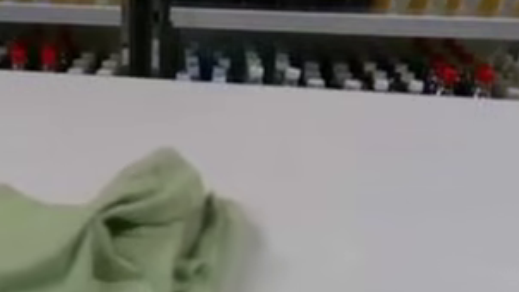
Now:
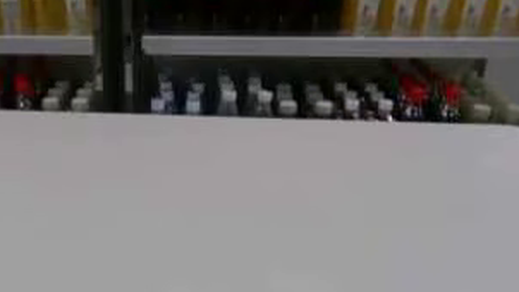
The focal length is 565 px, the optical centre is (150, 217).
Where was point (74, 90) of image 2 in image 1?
[100, 61]
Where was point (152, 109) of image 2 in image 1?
[177, 78]
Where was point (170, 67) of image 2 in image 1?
[197, 42]
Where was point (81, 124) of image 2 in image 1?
[103, 90]
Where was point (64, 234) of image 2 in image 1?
[94, 190]
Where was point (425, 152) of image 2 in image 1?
[460, 125]
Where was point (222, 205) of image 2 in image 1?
[253, 168]
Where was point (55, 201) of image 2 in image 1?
[86, 159]
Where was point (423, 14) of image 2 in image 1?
out of view
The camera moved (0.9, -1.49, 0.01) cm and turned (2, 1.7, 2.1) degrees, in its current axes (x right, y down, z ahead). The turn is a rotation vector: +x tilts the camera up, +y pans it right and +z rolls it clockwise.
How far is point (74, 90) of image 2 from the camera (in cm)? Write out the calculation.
In image 1: (100, 61)
Lens distortion: small
Without the rotation = (100, 61) rotated by (-2, -1.7, -2.1) degrees = (78, 84)
Disparity in y = 84 - 90 = -6 px, too small to triangulate
Depth by eye ~ 142.3 cm
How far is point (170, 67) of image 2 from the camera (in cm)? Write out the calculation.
In image 1: (197, 42)
Lens distortion: small
Without the rotation = (197, 42) rotated by (-2, -1.7, -2.1) degrees = (174, 62)
Disparity in y = 62 - 67 = -5 px, too small to triangulate
Depth by eye ~ 145.8 cm
